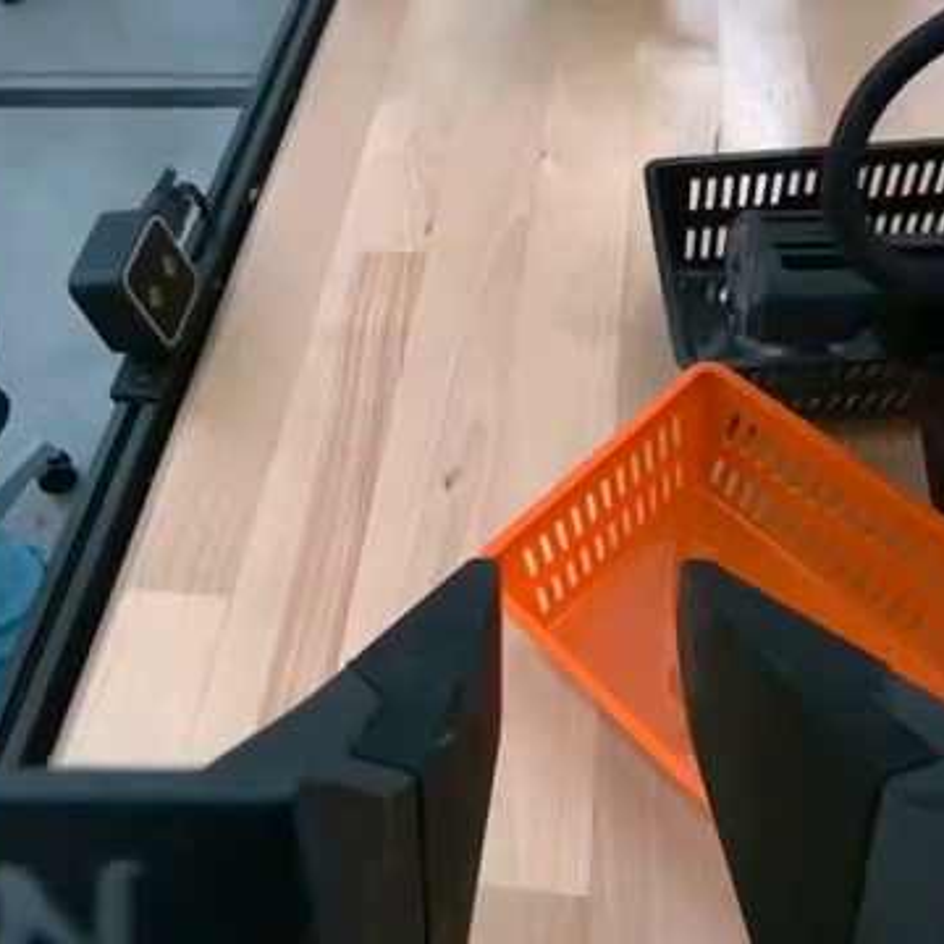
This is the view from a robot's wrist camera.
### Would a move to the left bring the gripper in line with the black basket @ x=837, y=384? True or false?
false

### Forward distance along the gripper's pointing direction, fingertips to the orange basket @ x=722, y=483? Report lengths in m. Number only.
0.198

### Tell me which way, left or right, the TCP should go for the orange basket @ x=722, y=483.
right

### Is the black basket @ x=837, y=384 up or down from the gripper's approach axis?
down

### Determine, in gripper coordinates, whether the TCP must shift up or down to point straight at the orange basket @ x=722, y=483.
down

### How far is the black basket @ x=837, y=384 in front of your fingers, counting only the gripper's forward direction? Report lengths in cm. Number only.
20.1

